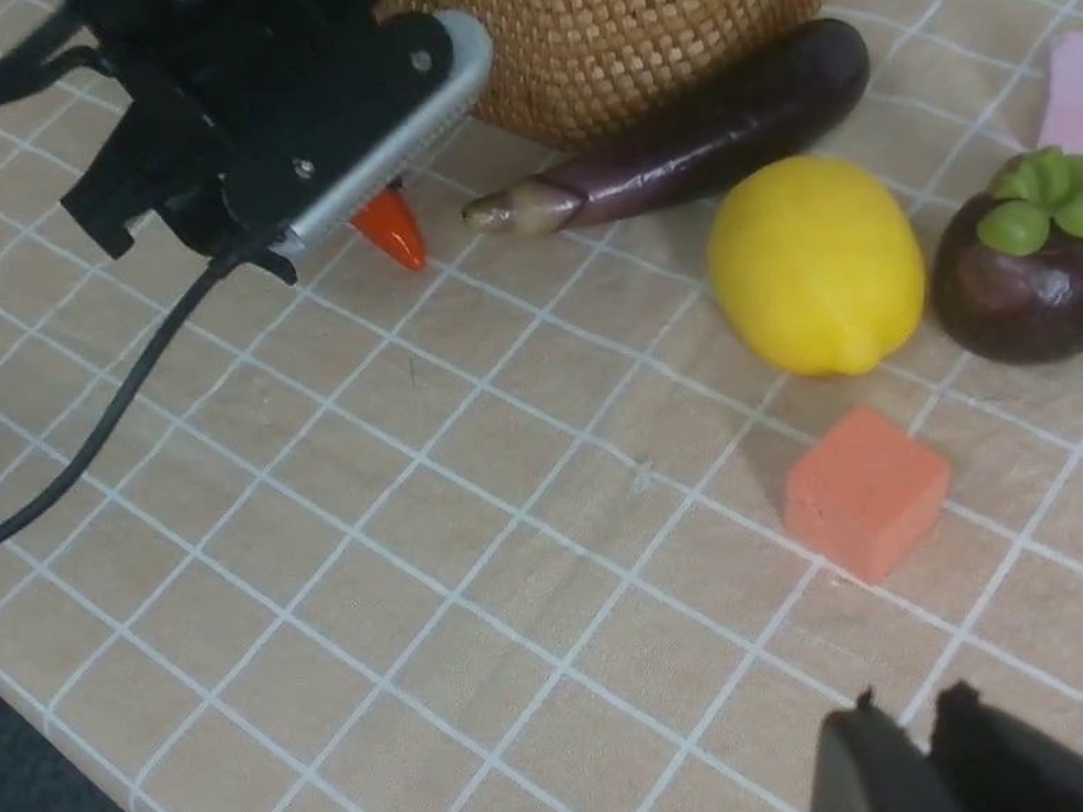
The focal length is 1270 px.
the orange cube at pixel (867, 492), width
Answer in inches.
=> 1.9 in
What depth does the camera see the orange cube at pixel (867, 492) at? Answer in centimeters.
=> 39.7 cm
